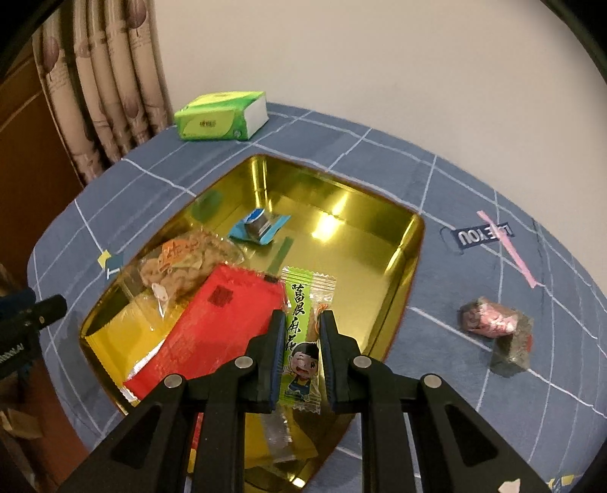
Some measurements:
Checking: how far is the point at column 133, row 108 from my camera right now?
A) 0.060 metres
B) 0.122 metres
C) 0.248 metres
D) 0.505 metres
Answer:
D)
At what distance from the camera does the point at column 198, row 303 appear?
A) 0.129 metres
B) 0.078 metres
Answer:
A)
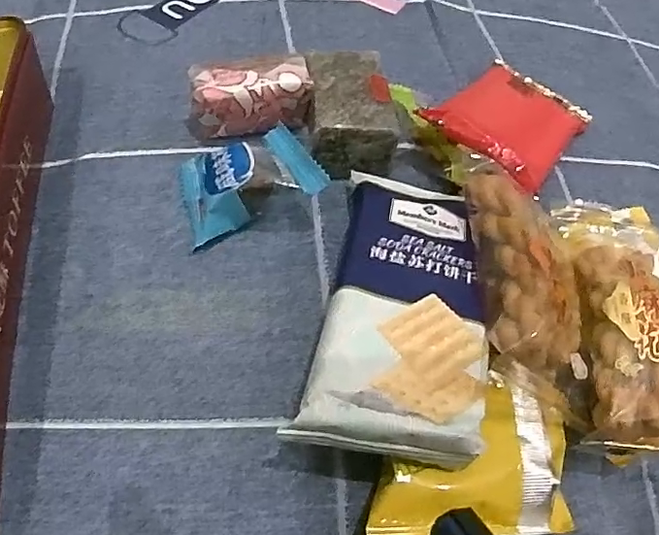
Checking: how far is the point at column 269, row 84 from my camera right now?
A) 0.465 metres
B) 0.242 metres
Answer:
B)
At what distance from the camera does the point at column 396, row 315 appear?
A) 1.890 metres
B) 0.876 metres
C) 0.188 metres
D) 0.406 metres
Answer:
C)
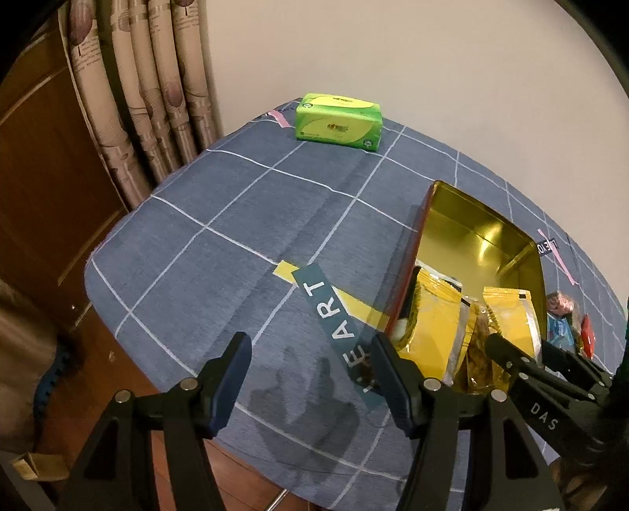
Checking: how far is the point at column 287, row 297 from my camera right now?
A) 0.458 metres
B) 0.209 metres
Answer:
B)
At what distance from the camera does the point at column 381, row 356 appear?
A) 0.162 metres
B) 0.053 metres
C) 0.030 metres
D) 0.092 metres
Answer:
D)
